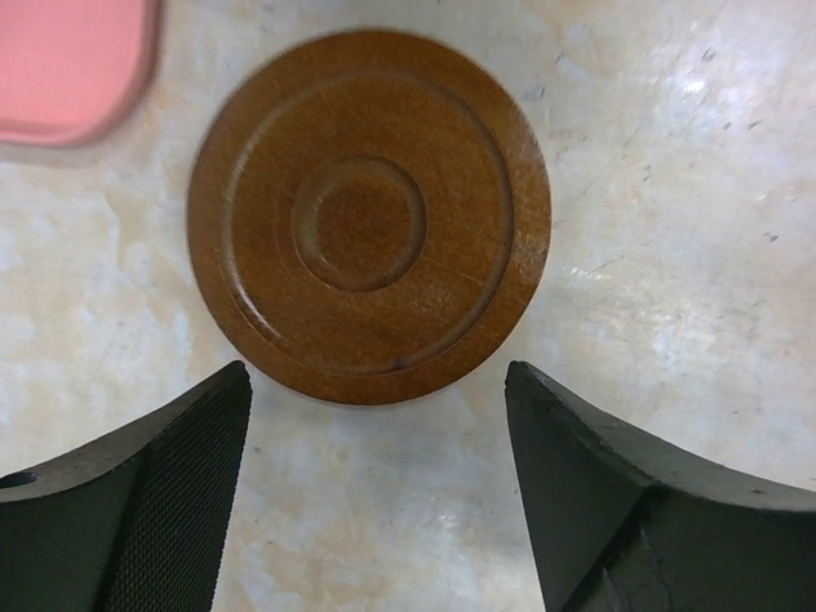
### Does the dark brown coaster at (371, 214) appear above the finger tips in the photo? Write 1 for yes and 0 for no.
1

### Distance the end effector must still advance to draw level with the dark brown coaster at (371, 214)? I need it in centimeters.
4.5

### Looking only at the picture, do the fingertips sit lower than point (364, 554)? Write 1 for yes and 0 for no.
0

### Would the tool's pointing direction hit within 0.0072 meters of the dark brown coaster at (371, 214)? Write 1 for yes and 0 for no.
0

